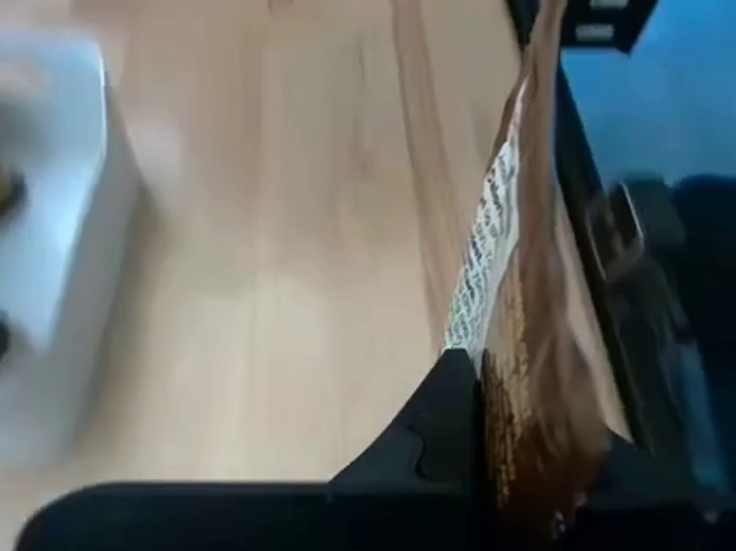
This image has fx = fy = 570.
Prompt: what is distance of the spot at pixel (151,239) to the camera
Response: 33.3 cm

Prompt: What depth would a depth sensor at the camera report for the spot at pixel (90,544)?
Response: 3.7 cm

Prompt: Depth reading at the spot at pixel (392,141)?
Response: 37.5 cm

